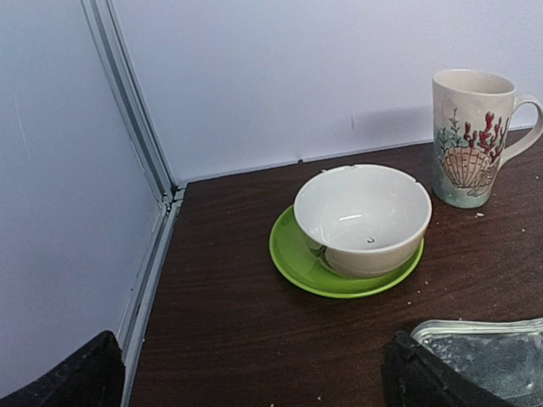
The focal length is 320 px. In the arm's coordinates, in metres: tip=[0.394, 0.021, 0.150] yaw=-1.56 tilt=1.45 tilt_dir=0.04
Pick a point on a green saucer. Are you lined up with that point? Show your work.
Green saucer: pixel (307, 270)
Spot straight below the gripper: below the image
Error right in the image ≈ 0.025 m
Error up in the image ≈ 0.147 m
Image right, in the arm's axes = (cos(yaw), sin(yaw)) = (cos(-1.56), sin(-1.56)) = (0.011, -1.000)
Image up, in the arm's axes = (-sin(yaw), cos(yaw)) = (1.000, 0.011)
Move = error right * image right + error up * image up = 0.025 * (0.011, -1.000) + 0.147 * (1.000, 0.011) = (0.147, -0.023) m
New position = tip + move = (0.394, 0.021) + (0.147, -0.023) = (0.541, -0.002) m
Distance to move = sqrt(0.147^2 + (-0.023)^2) = 0.149 m
Lined up (within 0.02 m)? 0.149 >= 0.02, so no
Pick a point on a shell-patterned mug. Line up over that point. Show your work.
Shell-patterned mug: pixel (477, 103)
Spot straight below the gripper: below the image
Error right in the image ≈ 0.209 m
Error up in the image ≈ 0.190 m
Image right, in the arm's axes = (cos(yaw), sin(yaw)) = (cos(-1.56), sin(-1.56)) = (0.011, -1.000)
Image up, in the arm's axes = (-sin(yaw), cos(yaw)) = (1.000, 0.011)
Move = error right * image right + error up * image up = 0.209 * (0.011, -1.000) + 0.190 * (1.000, 0.011) = (0.192, -0.207) m
New position = tip + move = (0.394, 0.021) + (0.192, -0.207) = (0.586, -0.186) m
Distance to move = sqrt(0.192^2 + (-0.207)^2) = 0.282 m
Already lined up (within 0.02 m)? 0.282 >= 0.02, so no
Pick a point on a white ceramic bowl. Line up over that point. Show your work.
White ceramic bowl: pixel (364, 214)
Spot straight below the gripper: below the image
Error right in the image ≈ 0.090 m
Error up in the image ≈ 0.193 m
Image right, in the arm's axes = (cos(yaw), sin(yaw)) = (cos(-1.56), sin(-1.56)) = (0.011, -1.000)
Image up, in the arm's axes = (-sin(yaw), cos(yaw)) = (1.000, 0.011)
Move = error right * image right + error up * image up = 0.090 * (0.011, -1.000) + 0.193 * (1.000, 0.011) = (0.194, -0.088) m
New position = tip + move = (0.394, 0.021) + (0.194, -0.088) = (0.588, -0.067) m
Distance to move = sqrt(0.194^2 + (-0.088)^2) = 0.213 m
Already lined up (within 0.02 m)? 0.213 >= 0.02, so no
